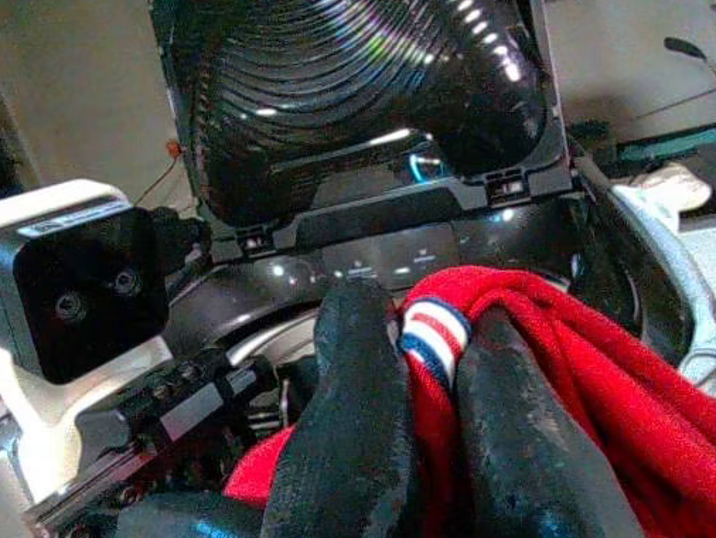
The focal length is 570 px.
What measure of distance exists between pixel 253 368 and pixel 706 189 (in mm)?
719

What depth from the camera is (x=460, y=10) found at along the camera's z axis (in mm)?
564

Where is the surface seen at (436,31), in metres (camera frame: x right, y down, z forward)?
(0.078, -0.235, 0.575)

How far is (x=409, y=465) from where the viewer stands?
0.06 m

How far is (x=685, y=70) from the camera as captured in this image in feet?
3.08

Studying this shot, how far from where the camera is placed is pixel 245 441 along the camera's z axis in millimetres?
174

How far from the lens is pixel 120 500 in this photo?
0.14 meters

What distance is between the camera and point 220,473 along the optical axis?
168mm

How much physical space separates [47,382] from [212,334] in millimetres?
526

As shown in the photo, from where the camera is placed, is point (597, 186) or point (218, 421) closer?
point (218, 421)

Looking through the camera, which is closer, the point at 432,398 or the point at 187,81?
the point at 432,398

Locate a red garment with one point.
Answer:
(634, 426)

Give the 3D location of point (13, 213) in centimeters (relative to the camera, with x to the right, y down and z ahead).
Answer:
(-8.9, -1.4, 15.1)

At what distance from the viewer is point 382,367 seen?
7.1 cm

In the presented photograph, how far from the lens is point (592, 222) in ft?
1.58

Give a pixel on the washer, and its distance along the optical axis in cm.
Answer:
(396, 247), 67.8 cm

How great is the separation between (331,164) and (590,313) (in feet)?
1.87

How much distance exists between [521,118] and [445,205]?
12.2 cm

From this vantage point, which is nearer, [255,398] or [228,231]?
[255,398]
